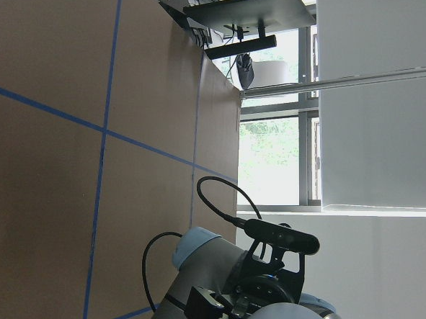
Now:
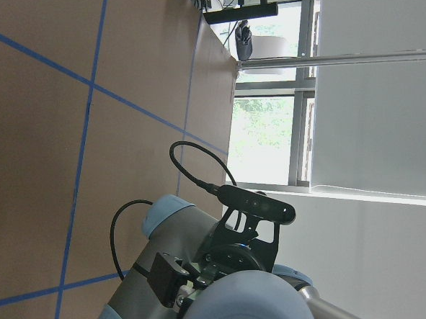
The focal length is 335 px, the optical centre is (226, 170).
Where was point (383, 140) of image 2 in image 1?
[391, 154]
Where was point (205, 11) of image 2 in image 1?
[206, 47]
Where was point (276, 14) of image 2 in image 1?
[275, 45]
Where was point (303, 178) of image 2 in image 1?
[313, 197]
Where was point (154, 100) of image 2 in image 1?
[163, 138]
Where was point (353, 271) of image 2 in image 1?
[373, 289]
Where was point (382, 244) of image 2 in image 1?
[400, 260]
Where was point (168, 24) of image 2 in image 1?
[172, 64]
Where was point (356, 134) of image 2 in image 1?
[363, 150]
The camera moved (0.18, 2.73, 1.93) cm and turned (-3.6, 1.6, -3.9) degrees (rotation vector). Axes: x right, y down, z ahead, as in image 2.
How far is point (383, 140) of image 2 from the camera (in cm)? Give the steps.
In image 1: (391, 154)
Lens distortion: small
Without the rotation = (391, 154) rotated by (3.6, -1.6, 3.9) degrees = (382, 144)
Disparity in y = 144 - 140 = 4 px, too small to triangulate
Depth ~ 213.7 cm
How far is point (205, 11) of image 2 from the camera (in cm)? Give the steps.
In image 1: (206, 47)
Lens distortion: small
Without the rotation = (206, 47) rotated by (3.6, -1.6, 3.9) degrees = (205, 21)
Disparity in y = 21 - 11 = 10 px
Pixels from centre = 21 - 170 = -149 px
Depth = (focal length * move down - pixels from centre * move ahead) / disparity = (335 * 2.73 - (-149) * 1.93) / 10 = (914.55 - (-287.57)) / 10 = 1202.12 / 10 = 120.2 cm
